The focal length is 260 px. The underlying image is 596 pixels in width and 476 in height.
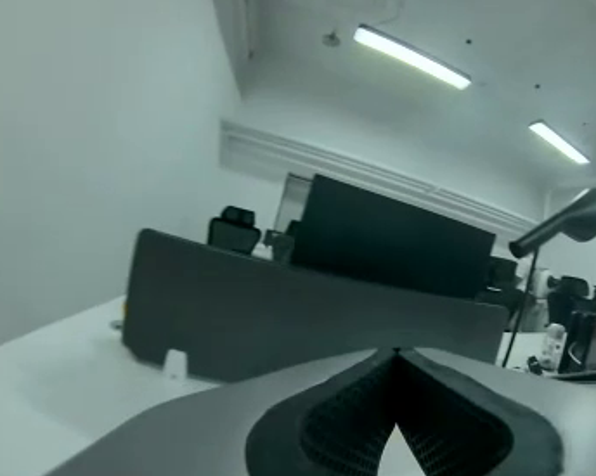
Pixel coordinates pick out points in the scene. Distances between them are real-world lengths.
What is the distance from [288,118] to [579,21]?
348.4cm

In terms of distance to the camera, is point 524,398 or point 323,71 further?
point 323,71

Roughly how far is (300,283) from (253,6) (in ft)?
11.678

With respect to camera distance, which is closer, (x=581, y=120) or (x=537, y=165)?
(x=581, y=120)

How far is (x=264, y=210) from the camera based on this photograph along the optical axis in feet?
11.934

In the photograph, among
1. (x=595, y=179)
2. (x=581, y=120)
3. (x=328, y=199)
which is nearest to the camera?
(x=328, y=199)

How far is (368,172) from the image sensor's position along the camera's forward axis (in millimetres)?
3244

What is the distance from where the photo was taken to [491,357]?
494mm

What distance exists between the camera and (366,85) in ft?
10.760

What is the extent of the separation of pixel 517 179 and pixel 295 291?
4.597 meters

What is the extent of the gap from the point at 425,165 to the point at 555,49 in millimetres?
2228

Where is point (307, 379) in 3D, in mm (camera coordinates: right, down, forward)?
(1, 48, 85)

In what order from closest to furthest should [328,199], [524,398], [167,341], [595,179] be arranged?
[524,398] → [167,341] → [328,199] → [595,179]

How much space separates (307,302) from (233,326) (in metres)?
0.141

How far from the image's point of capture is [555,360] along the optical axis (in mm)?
601

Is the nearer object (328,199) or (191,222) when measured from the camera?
(328,199)

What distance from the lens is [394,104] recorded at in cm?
326.7

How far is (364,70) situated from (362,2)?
102.5cm

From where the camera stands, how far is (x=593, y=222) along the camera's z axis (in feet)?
1.115

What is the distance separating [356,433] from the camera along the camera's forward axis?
8.0cm

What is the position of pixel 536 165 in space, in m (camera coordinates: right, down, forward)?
(4.037, -1.282, 3.147)

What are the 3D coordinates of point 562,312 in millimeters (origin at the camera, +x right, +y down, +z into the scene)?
(2201, 734, 1459)

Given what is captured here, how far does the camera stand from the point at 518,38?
5.053 ft
